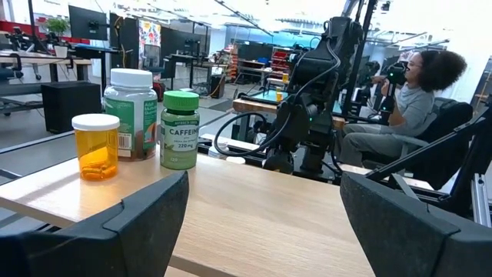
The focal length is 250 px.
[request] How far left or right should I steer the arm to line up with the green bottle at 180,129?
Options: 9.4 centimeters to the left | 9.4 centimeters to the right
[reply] 9.4 centimeters to the left
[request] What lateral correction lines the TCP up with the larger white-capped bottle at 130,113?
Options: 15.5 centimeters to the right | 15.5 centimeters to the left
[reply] 15.5 centimeters to the left
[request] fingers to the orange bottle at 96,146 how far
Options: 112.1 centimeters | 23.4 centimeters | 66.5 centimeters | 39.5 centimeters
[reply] 23.4 centimeters
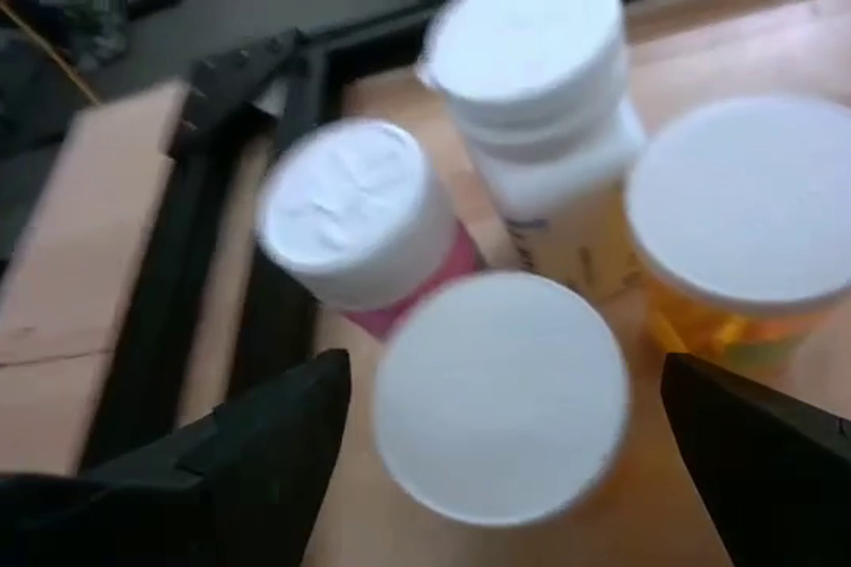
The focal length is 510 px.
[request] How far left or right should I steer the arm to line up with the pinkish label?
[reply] 1.4 centimeters to the left
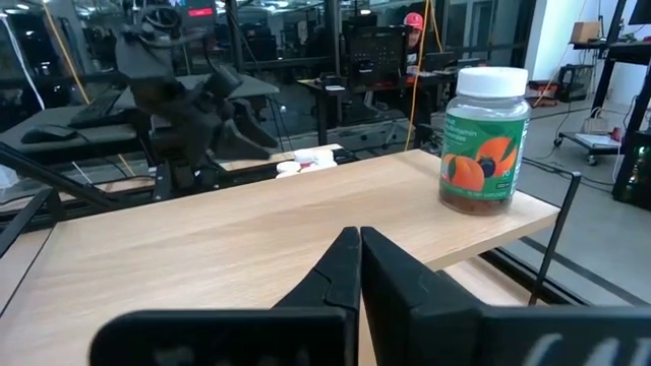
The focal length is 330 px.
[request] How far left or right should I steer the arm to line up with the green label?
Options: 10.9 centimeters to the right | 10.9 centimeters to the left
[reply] 10.9 centimeters to the right
